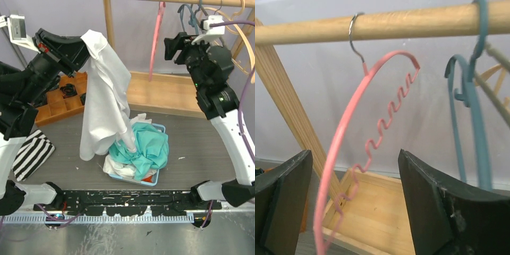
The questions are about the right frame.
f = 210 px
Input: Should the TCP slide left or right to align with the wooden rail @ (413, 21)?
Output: Right
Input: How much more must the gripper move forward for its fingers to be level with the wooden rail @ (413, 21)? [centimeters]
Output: ~13.6 cm
